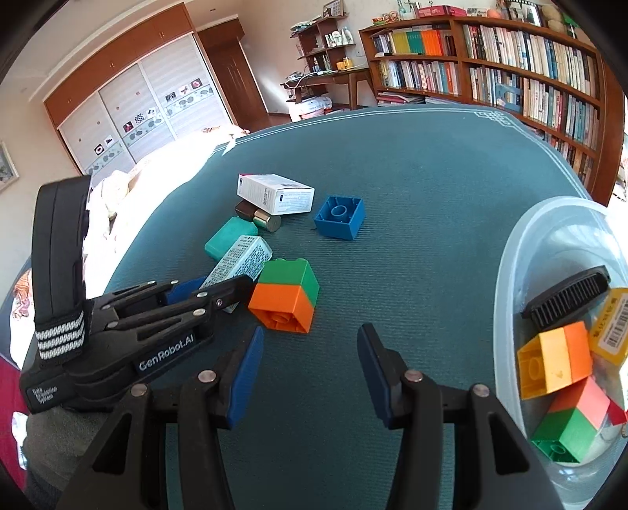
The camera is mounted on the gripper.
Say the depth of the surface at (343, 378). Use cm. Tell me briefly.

The distance from the camera to the surface at (343, 378) is 12.7 centimetres.

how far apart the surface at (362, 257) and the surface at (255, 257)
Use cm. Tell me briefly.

Going straight from the surface at (362, 257) to the surface at (255, 257) covers 8.1 centimetres.

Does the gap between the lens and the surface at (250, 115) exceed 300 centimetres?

yes

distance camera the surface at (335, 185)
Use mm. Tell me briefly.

Seen from the camera, the surface at (335, 185) lies at a depth of 247 millimetres.

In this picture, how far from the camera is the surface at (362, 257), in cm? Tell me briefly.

The surface at (362, 257) sits 17.5 centimetres from the camera.

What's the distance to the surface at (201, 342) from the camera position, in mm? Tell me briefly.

The distance from the camera to the surface at (201, 342) is 101 millimetres.

